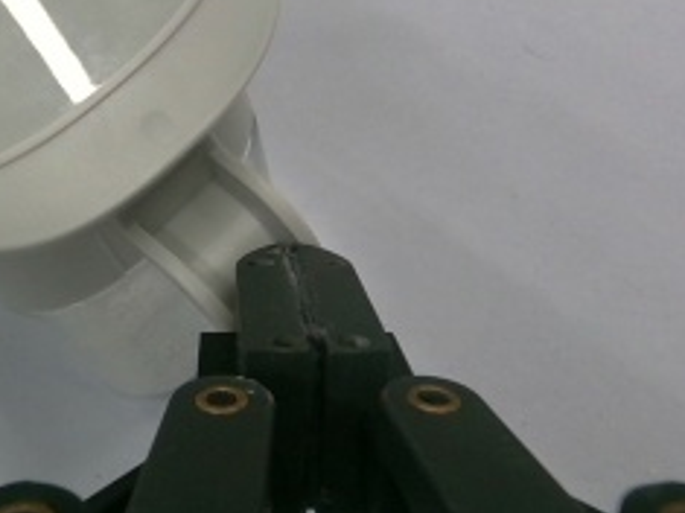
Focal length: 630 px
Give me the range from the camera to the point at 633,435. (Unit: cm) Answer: 16.7 centimetres
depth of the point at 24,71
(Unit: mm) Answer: 77 millimetres
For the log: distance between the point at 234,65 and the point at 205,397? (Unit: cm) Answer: 4.6 centimetres
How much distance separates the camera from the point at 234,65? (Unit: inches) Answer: 3.5 inches
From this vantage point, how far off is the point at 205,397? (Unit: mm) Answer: 73 millimetres
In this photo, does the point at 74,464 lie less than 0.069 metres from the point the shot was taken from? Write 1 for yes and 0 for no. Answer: 0
